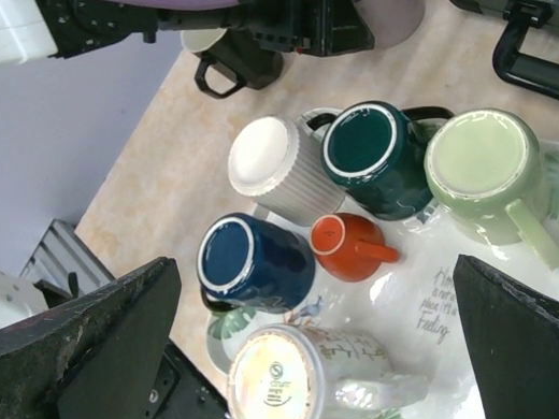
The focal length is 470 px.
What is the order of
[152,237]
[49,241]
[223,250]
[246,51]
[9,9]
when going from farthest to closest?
[49,241]
[152,237]
[246,51]
[223,250]
[9,9]

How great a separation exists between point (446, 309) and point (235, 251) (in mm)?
193

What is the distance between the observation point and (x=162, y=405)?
54.1cm

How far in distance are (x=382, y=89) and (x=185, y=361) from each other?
382 millimetres

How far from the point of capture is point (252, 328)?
1.650 feet

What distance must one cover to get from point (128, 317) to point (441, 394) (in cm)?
32.9

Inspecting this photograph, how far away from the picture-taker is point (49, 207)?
793 millimetres

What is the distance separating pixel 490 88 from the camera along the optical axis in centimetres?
43.0

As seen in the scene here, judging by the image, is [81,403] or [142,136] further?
[142,136]

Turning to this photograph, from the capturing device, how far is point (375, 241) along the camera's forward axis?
0.42m

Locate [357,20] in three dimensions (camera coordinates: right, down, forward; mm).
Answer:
(74, -180, 433)

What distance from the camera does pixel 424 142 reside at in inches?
15.67

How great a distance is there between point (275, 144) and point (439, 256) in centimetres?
17.9

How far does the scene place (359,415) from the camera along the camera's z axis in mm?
338

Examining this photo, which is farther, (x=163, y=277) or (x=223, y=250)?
(x=223, y=250)

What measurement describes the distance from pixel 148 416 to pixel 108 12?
427mm

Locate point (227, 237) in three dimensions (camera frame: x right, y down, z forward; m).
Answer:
(-0.048, 0.027, 0.445)

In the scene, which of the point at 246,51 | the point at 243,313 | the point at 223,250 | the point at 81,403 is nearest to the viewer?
the point at 81,403

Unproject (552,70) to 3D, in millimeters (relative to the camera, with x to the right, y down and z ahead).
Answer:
(221, -113, 353)

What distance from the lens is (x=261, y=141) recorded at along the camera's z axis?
44.2 centimetres

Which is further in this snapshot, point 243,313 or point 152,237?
point 152,237

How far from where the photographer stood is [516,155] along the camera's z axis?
0.30m

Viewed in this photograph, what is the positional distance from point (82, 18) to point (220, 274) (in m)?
0.23
